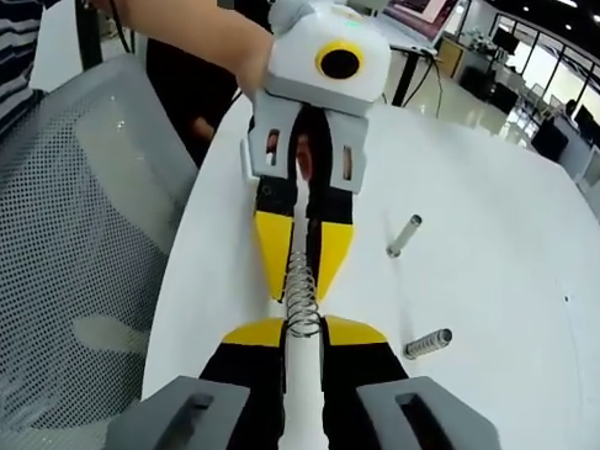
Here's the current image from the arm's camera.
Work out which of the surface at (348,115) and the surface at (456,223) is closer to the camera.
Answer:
The surface at (348,115).
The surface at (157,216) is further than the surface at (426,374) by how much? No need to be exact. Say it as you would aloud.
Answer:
Five centimetres.
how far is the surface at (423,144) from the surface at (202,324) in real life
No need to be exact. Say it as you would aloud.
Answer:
Forty-six centimetres.
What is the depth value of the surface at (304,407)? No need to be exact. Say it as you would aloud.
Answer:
Seventeen centimetres.
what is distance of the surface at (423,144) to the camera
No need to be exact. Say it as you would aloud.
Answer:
Forty-four centimetres.
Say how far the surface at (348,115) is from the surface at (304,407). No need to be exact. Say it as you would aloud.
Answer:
Twenty-two centimetres.
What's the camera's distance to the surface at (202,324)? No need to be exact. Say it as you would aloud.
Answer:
Twenty centimetres.
